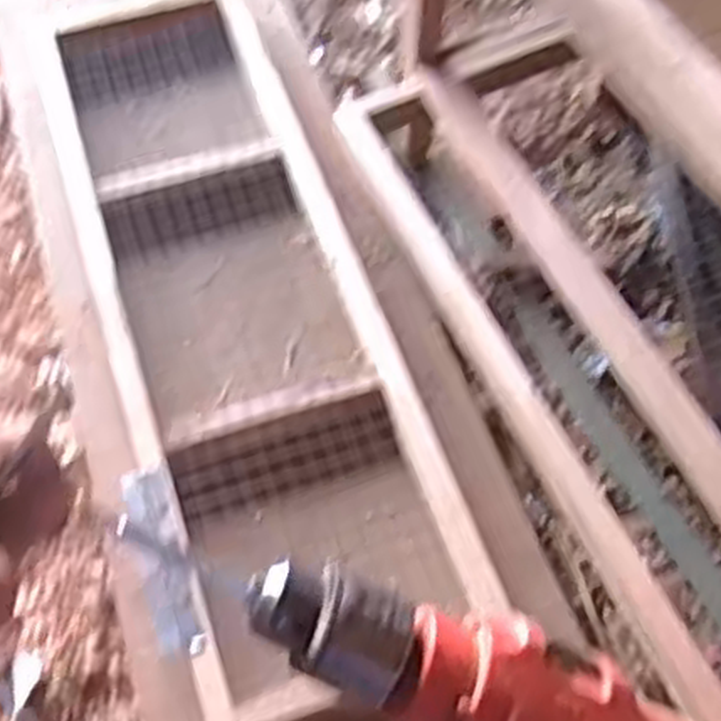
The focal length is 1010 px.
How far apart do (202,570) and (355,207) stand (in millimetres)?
326

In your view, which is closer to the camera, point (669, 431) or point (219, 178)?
point (669, 431)

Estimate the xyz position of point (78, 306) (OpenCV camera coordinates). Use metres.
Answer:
(-0.217, -0.042, 0.763)

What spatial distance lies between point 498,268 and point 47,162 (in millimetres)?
384

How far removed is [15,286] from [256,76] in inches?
10.69

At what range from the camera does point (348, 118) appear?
0.810 meters

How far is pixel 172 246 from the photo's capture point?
0.789m

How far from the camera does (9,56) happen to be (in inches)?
35.35

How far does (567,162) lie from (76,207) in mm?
446

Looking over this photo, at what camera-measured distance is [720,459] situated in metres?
0.626

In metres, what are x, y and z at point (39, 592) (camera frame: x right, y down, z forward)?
(-0.221, 0.158, 0.700)

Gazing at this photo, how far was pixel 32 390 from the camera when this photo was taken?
30.22 inches

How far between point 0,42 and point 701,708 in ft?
2.582

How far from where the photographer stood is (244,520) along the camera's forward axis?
673 mm

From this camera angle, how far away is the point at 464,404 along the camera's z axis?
29.40 inches

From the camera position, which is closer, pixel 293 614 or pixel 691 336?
pixel 293 614

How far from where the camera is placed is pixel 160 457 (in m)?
0.674

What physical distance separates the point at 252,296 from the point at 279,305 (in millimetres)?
23

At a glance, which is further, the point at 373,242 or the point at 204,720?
the point at 373,242

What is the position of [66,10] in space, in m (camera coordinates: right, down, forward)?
(-0.274, -0.325, 0.903)

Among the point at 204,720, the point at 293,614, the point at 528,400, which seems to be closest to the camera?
the point at 293,614

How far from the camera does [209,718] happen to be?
0.600 meters

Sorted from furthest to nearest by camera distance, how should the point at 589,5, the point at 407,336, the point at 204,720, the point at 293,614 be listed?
the point at 407,336
the point at 204,720
the point at 589,5
the point at 293,614
